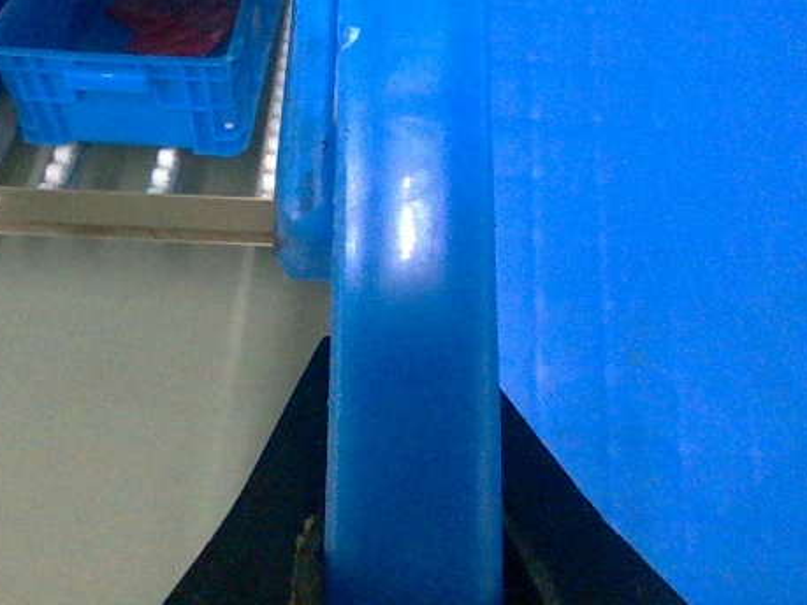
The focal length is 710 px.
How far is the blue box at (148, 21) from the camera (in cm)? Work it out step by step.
True size ~ 35.5 cm
Endpoints: (2, 12), (274, 30)
Size in pixels = sqrt((274 - 2)**2 + (30 - 12)**2) = 273 px
Depth = focal length * true size / size in pixels = 710 * 35.5 / 273 = 92.3 cm
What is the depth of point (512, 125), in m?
0.249
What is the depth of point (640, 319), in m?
0.228
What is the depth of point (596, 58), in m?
0.255
